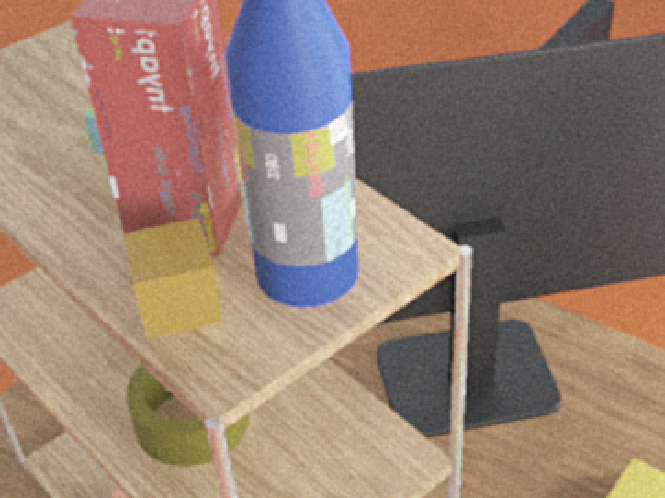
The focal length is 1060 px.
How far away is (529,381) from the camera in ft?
4.498

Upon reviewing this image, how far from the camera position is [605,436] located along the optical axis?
1.310m

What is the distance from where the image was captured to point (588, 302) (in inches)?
93.10

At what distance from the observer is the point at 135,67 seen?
2.286ft

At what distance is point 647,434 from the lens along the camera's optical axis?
4.290 feet

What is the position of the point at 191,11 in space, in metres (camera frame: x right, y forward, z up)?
(-0.089, 0.686, 0.150)

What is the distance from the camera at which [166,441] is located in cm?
95.6

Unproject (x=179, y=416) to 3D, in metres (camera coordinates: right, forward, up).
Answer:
(-0.146, 1.023, -0.160)

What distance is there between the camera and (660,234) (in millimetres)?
1273

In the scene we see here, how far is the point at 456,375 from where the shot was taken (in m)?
0.877

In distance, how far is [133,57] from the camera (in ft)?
2.271
